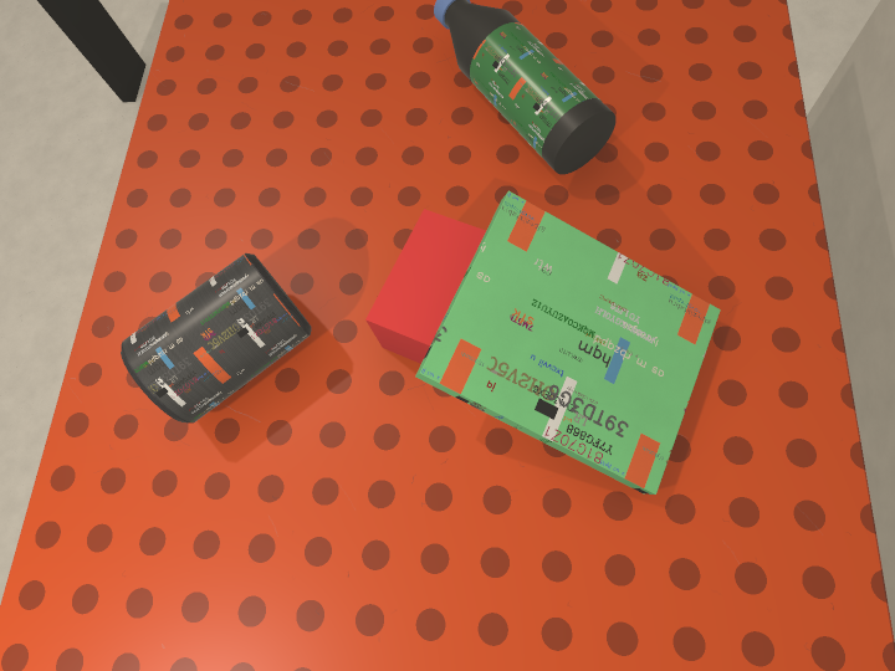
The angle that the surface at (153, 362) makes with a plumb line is 78°.
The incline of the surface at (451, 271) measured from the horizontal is 0°.
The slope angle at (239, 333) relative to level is 40°.
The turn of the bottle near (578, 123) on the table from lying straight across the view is 56°.
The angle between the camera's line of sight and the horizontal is 69°.
